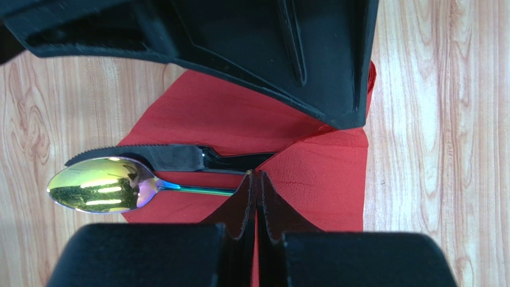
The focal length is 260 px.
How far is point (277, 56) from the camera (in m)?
0.088
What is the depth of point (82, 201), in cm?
16.5
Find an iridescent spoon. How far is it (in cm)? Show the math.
Location: (105, 185)
Edges: (139, 161), (141, 206)
Apparent size = √((141 - 139)² + (206 - 161)²) = 45 px
Actual size ≈ 3.1 cm
Depth = focal length · actual size / apparent size = 260 · 3.1 / 45 = 17.9 cm
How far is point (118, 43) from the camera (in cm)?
7.7
